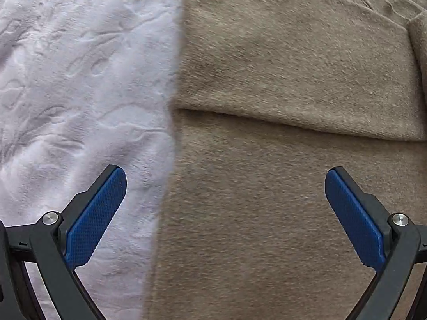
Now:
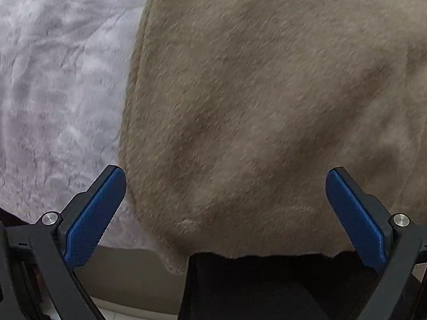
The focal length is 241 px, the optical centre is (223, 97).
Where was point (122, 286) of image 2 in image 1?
out of view
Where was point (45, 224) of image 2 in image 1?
on the gripper
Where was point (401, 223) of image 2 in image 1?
on the gripper
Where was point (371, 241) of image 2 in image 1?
on the gripper
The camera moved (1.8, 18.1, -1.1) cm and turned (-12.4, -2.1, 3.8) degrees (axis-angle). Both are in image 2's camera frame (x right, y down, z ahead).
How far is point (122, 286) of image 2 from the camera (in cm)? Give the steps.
Match in image 1: out of view, so can't triangulate
Estimated depth ≈ 70.7 cm
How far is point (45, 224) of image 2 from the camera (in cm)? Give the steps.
Match in image 1: it moves with the camera, so can't triangulate
Estimated depth ≈ 5.8 cm
